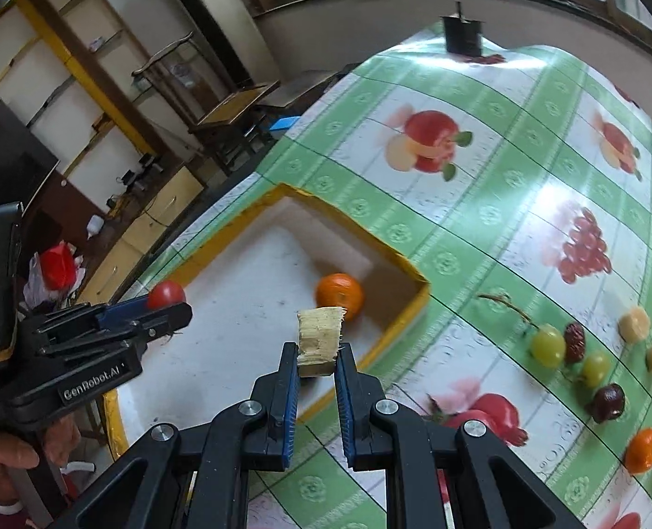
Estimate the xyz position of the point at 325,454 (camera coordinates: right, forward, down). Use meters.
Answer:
(0.001, 0.172, 0.135)

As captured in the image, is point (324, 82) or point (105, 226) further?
point (105, 226)

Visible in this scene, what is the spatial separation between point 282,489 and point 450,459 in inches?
6.54

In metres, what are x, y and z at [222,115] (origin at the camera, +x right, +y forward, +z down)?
(-0.529, 1.287, -0.786)

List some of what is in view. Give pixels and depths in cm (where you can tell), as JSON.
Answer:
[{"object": "pale sugarcane chunk", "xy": [319, 340], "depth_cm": 11.5}, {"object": "small orange", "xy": [643, 450]}, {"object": "tomato", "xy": [167, 294], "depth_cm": 18.1}, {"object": "green fruit-print tablecloth", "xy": [471, 228], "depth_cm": 22.7}]

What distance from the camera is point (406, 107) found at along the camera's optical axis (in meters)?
0.284

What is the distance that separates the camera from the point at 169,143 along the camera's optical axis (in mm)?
1649

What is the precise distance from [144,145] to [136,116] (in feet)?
0.724

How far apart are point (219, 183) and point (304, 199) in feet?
5.382

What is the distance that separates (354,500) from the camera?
14.7 cm

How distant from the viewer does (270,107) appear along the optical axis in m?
1.180

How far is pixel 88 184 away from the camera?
1.348 meters

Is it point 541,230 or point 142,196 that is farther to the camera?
point 142,196

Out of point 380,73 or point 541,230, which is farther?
point 380,73

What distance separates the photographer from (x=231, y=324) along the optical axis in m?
0.252

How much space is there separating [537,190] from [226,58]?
180.3cm

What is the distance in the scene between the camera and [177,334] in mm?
267

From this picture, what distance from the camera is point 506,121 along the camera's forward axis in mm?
243
